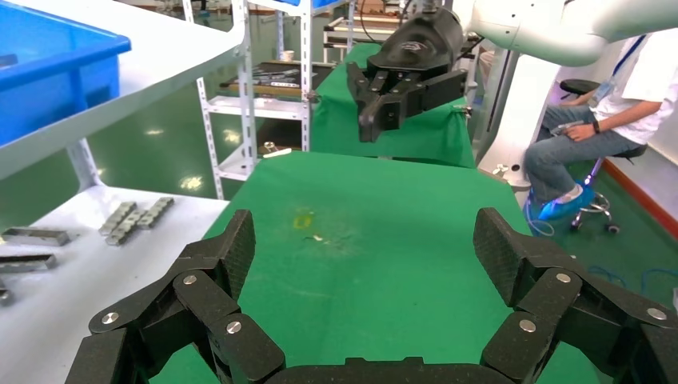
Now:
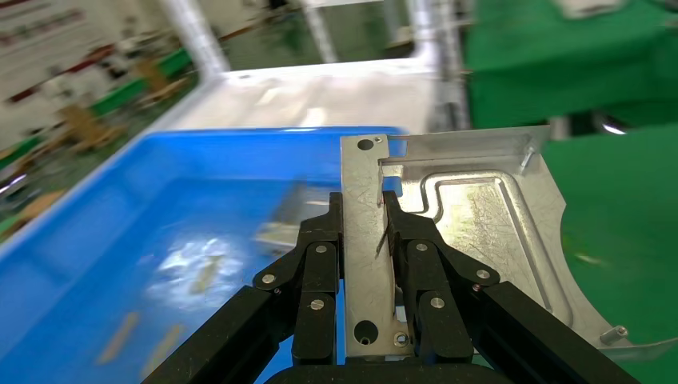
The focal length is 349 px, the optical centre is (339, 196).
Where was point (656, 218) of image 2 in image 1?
[372, 215]
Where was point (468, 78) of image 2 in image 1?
[312, 100]
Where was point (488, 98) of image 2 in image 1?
[325, 126]
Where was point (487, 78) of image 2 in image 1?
[326, 107]
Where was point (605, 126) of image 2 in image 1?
hidden
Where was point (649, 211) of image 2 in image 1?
[371, 210]
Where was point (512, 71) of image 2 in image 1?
[347, 107]
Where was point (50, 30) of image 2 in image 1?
out of view
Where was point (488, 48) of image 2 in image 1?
[336, 84]
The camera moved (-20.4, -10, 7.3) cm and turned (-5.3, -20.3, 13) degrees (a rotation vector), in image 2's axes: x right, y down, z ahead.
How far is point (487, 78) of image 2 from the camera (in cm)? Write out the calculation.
Same point in image 1: (326, 107)
Lens distortion: small
Corrected for the turn = (326, 107) rotated by (5.3, 20.3, -13) degrees = (428, 58)
Disparity in x = 428 - 487 = -59 px
Pixels from centre = 428 - 339 = 89 px
Depth = (focal length * move right - pixels from centre * move ahead) / disparity = (349 * (-20.4) - 89 * 7.3) / (-59) = (-7119.6 - 649.7) / (-59) = -7769.3 / (-59) = 131.7 cm
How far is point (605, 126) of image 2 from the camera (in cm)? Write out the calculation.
Same point in image 1: hidden, so can't triangulate
Depth ~ 128.5 cm
